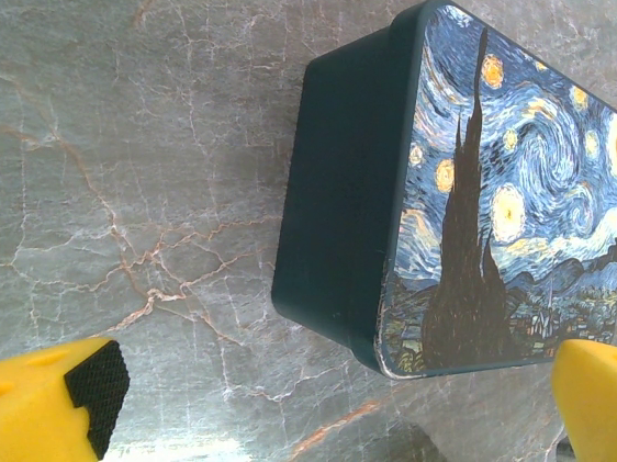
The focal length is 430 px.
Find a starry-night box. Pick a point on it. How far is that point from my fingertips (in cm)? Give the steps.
Where the fingertips would meet: at (337, 359), depth ≈ 9.4 cm
Starry-night box: at (450, 243), depth ≈ 14.9 cm
Forward = object depth − fingertip depth = 14.9 − 9.4 = 5.5 cm
Right of the fingertips ≈ 4.0 cm
Down from the fingertips ≈ -2.0 cm
Total distance = √(forward² + right² + down²) = √(5.5² + 4.0² + (-2.0)²) = 7.1 cm
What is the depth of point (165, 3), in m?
0.16
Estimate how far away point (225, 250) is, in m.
0.18
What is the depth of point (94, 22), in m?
0.15
